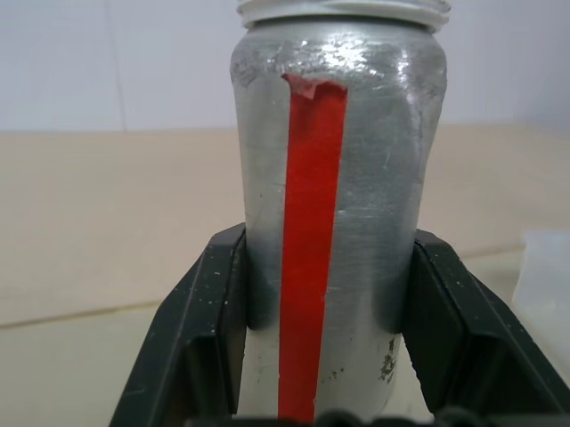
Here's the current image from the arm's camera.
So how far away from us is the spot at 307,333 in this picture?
7.6 cm
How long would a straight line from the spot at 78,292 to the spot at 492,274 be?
24.5 cm
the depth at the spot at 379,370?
8.6 cm
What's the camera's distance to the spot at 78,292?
19.2 cm
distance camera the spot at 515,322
6.3 cm
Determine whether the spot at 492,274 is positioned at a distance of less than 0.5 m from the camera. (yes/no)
yes
